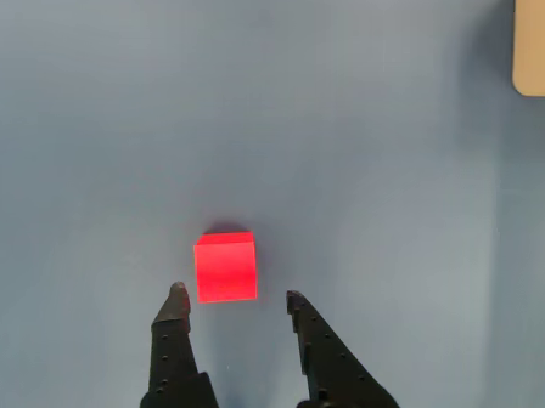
viewer distance to the blue counter at 32,117	16.9cm
additional distance the point at 465,401 beyond the point at 325,386	11.7cm
point-to-point distance the point at 201,34–the red cube at 225,266	12.9cm
camera range to the point at 303,16	17.7cm
the red cube at 225,266 camera distance	15.0cm
sensor-to-point at 84,205 distance	17.5cm
